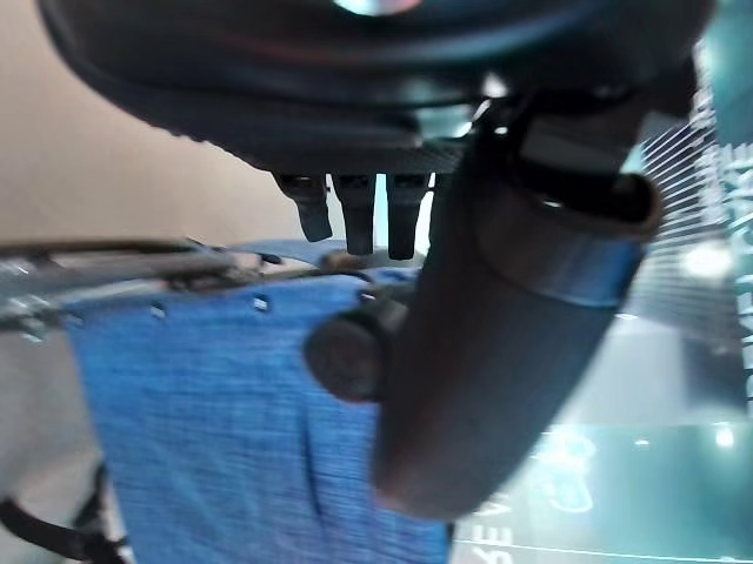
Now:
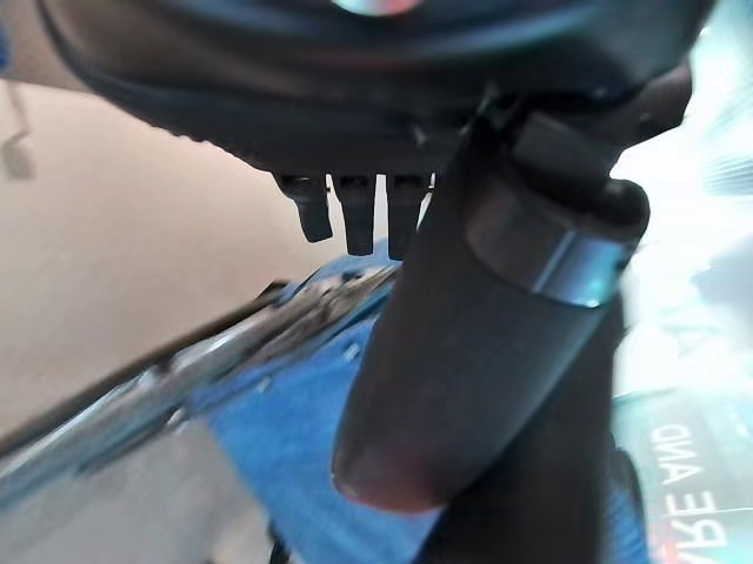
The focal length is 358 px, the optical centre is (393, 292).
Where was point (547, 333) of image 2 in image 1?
on the gripper
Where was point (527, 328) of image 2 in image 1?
on the gripper
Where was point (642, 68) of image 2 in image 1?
on the gripper
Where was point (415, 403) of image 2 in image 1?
on the gripper
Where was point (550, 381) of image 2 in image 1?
on the gripper
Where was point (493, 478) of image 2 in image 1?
on the gripper
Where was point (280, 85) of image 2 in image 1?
on the gripper
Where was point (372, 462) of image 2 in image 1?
on the gripper
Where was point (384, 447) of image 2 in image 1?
on the gripper
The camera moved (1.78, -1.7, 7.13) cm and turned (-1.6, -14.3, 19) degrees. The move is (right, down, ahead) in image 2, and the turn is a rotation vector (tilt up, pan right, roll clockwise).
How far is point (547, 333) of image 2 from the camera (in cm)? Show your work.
Match in image 1: it moves with the camera, so can't triangulate
Depth: about 5.4 cm
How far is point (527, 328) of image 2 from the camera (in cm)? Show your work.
Match in image 1: it moves with the camera, so can't triangulate
Depth: about 5.3 cm
